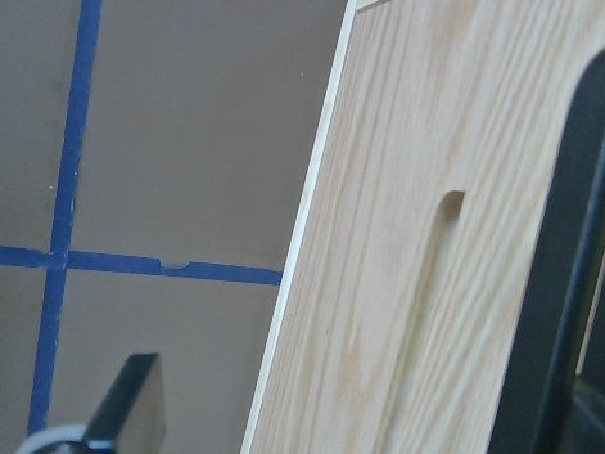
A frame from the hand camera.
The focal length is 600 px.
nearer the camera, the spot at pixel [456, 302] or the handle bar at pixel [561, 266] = the handle bar at pixel [561, 266]
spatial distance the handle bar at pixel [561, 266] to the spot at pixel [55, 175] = 26.7 cm
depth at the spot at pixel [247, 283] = 36.0 cm
